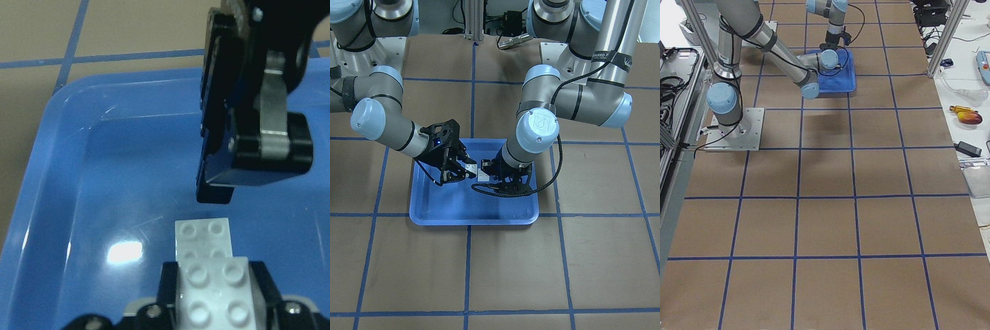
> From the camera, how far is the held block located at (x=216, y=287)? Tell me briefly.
Roughly 0.14 meters from the viewpoint.
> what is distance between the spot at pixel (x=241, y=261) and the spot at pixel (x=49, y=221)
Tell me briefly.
Looks like 0.13 meters.
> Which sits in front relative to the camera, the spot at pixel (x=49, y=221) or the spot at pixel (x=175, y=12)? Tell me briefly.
Going with the spot at pixel (x=49, y=221).
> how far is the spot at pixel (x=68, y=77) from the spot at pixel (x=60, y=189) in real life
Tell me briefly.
Estimated: 0.14 meters.
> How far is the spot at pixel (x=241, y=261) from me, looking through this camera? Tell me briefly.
Roughly 0.15 meters.
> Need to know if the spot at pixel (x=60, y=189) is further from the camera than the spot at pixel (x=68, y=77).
no
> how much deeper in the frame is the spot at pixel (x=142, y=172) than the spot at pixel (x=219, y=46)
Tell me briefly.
My estimate is 0.12 meters.
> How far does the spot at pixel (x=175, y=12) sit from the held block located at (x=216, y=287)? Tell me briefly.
Looks like 0.32 meters.
